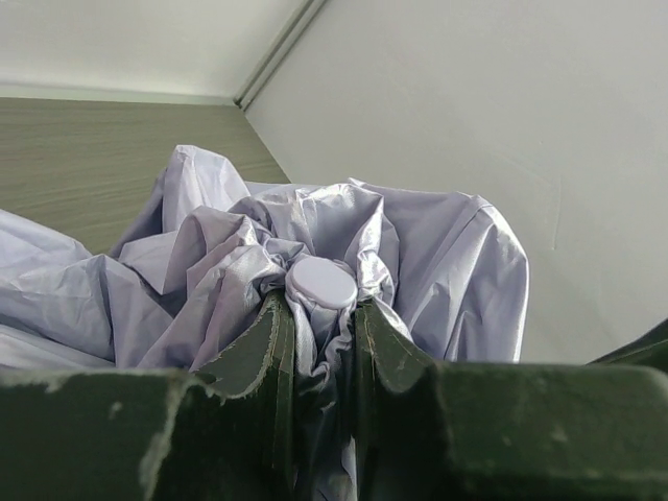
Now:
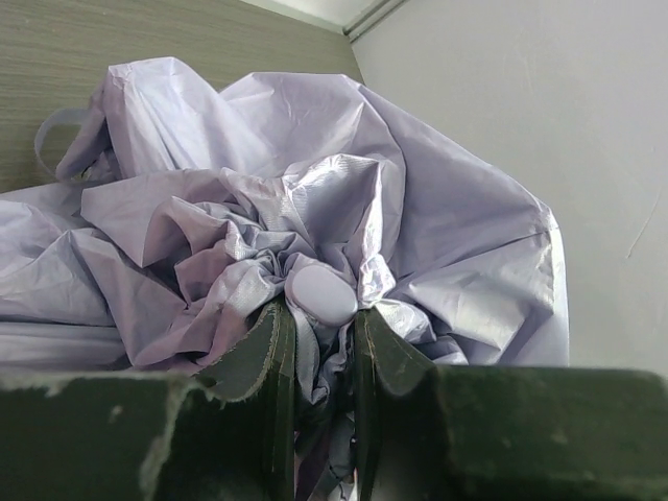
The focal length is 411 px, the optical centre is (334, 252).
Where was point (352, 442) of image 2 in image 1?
moved
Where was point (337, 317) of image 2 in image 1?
moved
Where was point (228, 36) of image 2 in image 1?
[102, 138]
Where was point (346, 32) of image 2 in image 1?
[238, 102]
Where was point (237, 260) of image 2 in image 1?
moved
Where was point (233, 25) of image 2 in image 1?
[107, 127]
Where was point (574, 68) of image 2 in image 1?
[450, 85]
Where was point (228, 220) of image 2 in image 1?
moved
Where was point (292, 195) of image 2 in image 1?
moved
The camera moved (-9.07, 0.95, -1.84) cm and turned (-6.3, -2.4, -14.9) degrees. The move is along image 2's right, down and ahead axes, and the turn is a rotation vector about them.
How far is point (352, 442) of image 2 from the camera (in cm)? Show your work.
In image 1: it moved, so can't triangulate
Depth ≈ 11.7 cm
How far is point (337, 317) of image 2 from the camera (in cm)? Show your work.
In image 1: it moved, so can't triangulate
Depth ≈ 12.0 cm
